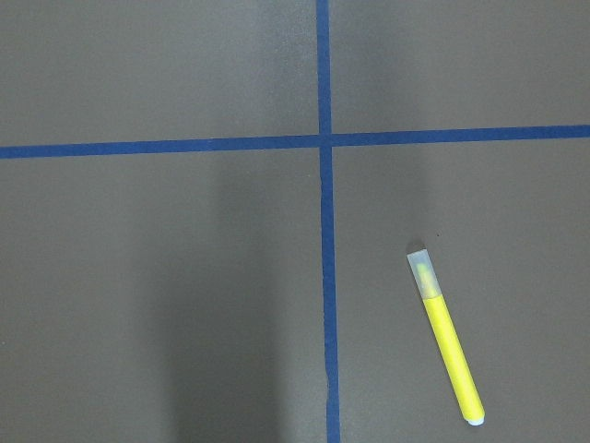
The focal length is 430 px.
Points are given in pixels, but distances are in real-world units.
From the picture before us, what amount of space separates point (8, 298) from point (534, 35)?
0.477 m

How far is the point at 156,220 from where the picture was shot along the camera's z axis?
0.347 metres

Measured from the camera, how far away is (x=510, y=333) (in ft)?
1.079

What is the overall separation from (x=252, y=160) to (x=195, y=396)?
194mm

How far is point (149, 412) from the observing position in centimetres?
33.9

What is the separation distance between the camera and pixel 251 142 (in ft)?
1.135

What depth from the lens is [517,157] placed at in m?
0.335

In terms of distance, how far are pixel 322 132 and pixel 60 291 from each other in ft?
0.819

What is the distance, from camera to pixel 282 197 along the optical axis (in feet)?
1.124

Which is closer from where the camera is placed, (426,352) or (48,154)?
(426,352)

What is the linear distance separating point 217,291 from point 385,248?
0.139 metres

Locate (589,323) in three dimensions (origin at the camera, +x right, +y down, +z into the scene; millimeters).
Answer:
(227, 80, 326)

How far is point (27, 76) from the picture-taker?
35.8 centimetres

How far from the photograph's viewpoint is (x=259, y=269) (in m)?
0.341

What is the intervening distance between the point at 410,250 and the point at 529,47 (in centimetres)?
18.8

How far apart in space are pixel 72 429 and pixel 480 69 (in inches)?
17.21

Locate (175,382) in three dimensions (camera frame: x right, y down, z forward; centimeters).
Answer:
(-9.5, 13.0, 33.9)

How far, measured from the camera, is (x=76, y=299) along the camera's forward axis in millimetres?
347

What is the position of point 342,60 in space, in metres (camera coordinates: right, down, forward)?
(0.038, -0.130, 0.346)
